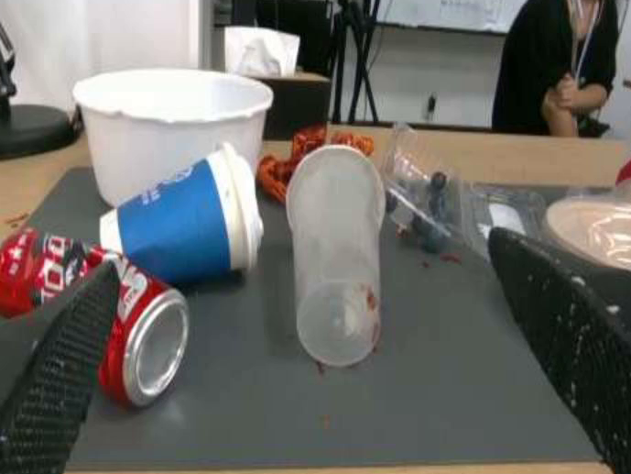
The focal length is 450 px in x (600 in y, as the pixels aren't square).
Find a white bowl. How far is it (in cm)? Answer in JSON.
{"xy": [152, 121], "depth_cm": 42.5}
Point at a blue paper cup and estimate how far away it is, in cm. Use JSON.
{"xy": [191, 228], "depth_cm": 35.0}
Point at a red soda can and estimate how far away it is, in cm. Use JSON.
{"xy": [36, 263], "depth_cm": 29.2}
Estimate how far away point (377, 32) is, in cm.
276.9
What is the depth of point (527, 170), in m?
0.713
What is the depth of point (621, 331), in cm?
7.6
